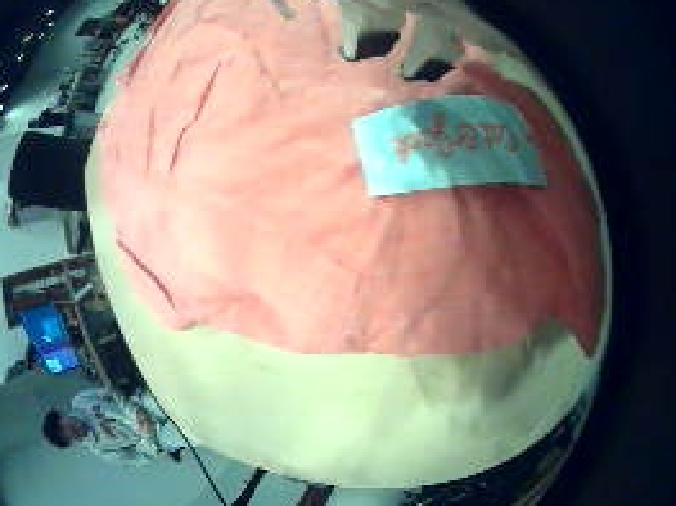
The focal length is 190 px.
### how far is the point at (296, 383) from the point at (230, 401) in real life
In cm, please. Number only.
10.2

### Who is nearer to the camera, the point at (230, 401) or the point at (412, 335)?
point at (412, 335)

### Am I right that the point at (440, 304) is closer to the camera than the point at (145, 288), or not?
yes

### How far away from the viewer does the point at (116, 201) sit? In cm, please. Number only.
15.1

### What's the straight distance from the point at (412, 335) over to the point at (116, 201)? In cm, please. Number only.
36.7

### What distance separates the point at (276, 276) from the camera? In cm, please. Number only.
11.4

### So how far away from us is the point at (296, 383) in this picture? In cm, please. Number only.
12.0

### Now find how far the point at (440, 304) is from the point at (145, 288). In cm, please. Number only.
29.0

